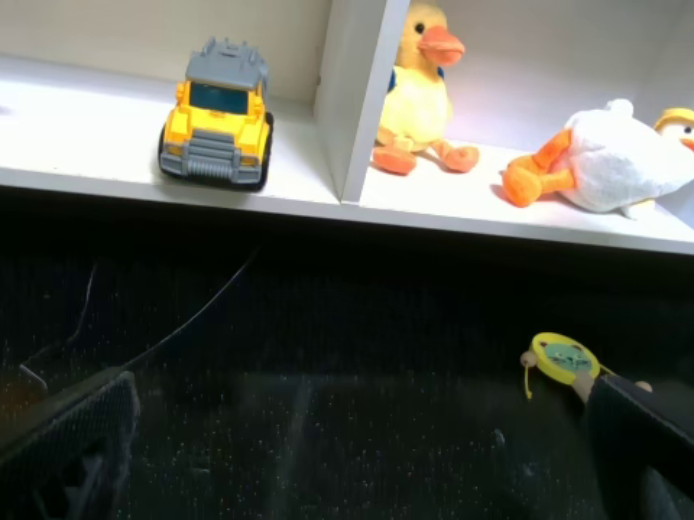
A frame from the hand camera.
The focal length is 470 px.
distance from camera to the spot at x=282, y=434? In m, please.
about 0.258 metres

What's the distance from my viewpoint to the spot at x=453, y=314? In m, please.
about 0.381 metres

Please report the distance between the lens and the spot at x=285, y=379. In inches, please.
about 11.4 inches

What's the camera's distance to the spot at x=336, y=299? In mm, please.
about 364 millimetres

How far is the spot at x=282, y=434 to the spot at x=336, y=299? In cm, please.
about 12.8 centimetres

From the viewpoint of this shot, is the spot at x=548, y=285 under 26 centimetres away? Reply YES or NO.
NO

